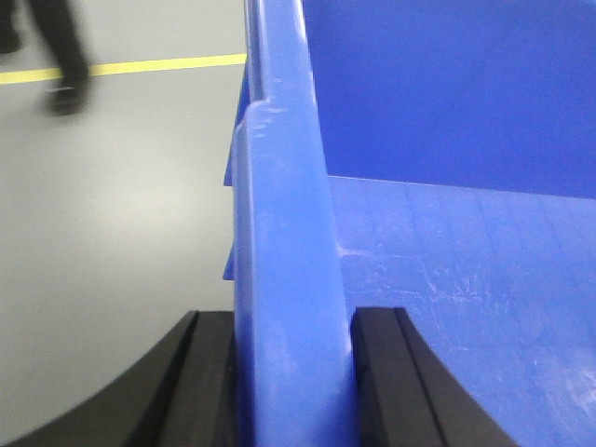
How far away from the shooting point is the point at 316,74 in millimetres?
241

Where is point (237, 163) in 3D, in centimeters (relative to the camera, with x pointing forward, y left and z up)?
(13.7, 1.5, 1.2)

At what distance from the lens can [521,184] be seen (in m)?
0.354

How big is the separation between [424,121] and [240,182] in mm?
194

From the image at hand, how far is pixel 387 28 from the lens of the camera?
234 mm

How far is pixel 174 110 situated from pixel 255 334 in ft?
5.474

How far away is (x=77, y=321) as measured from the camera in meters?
1.212

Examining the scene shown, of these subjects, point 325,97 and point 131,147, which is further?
point 131,147

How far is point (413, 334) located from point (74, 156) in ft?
5.031

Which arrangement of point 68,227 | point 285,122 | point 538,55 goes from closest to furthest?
point 285,122 → point 538,55 → point 68,227

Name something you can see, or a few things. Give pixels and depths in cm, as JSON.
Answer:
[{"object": "blue bin", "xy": [279, 215], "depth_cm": 11.7}]

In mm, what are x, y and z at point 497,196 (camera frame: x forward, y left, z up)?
(358, -163, 5)

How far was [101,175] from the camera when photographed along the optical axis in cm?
143.3

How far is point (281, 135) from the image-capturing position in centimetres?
13.2

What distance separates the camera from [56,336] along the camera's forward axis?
1195 mm

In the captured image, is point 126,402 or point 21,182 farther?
point 21,182

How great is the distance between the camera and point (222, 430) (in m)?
0.077

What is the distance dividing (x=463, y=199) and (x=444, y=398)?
29.7 cm
